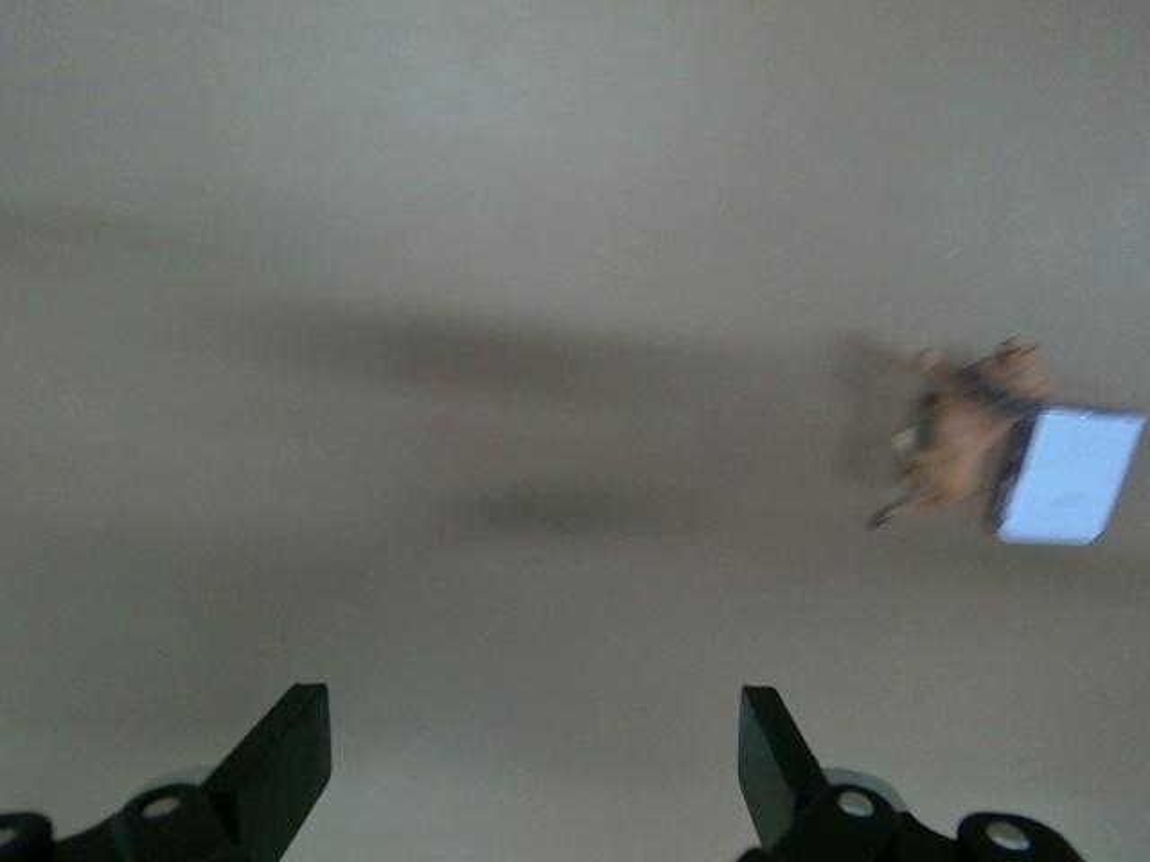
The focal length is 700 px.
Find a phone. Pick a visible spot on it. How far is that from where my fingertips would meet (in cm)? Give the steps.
Where the fingertips would meet: at (536, 702), depth ≈ 16.4 cm
Phone: at (1068, 476), depth ≈ 43.1 cm
Forward = object depth - fingertip depth = 43.1 - 16.4 = 26.7 cm
Right of the fingertips ≈ 31.5 cm
Down from the fingertips ≈ -3.9 cm
Distance = √(forward² + right² + down²) = √(26.7² + 31.5² + (-3.9)²) = 41.5 cm
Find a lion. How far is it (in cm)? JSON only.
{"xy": [964, 433], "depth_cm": 37.1}
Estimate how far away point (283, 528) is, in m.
0.384
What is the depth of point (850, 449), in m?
0.414
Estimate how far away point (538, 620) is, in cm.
42.3
